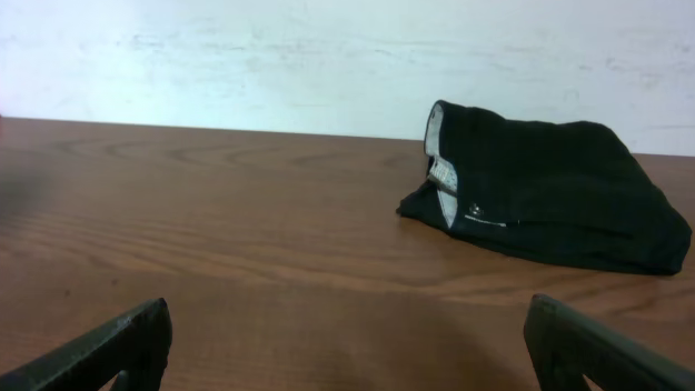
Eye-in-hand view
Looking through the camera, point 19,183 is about 18.8 inches away.
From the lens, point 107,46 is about 23.3 inches away.
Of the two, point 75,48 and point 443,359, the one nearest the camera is point 443,359.
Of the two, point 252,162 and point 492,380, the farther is point 252,162.
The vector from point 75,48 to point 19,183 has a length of 10.4 inches.
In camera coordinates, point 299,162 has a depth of 21.4 inches.
